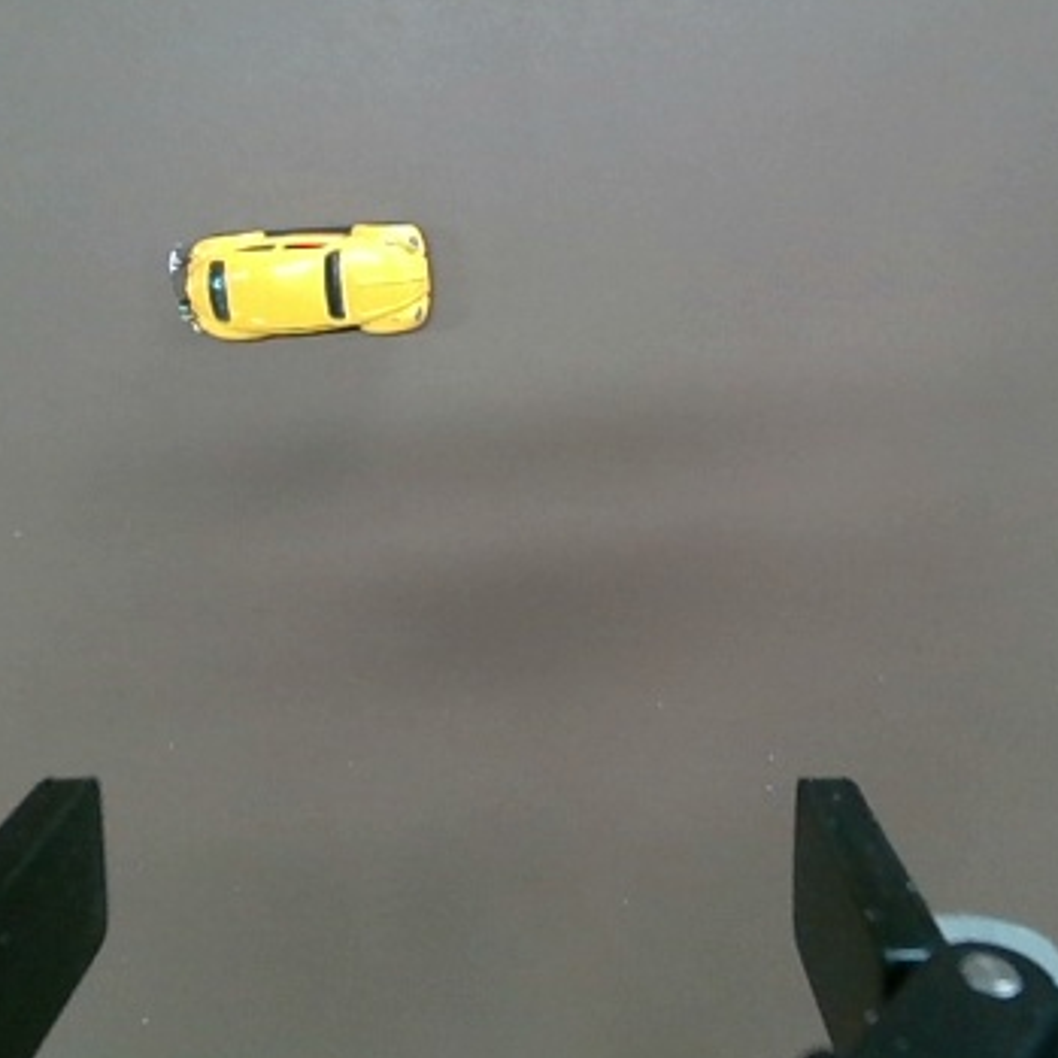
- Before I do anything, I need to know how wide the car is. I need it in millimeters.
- 45 mm
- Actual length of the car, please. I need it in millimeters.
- 108 mm
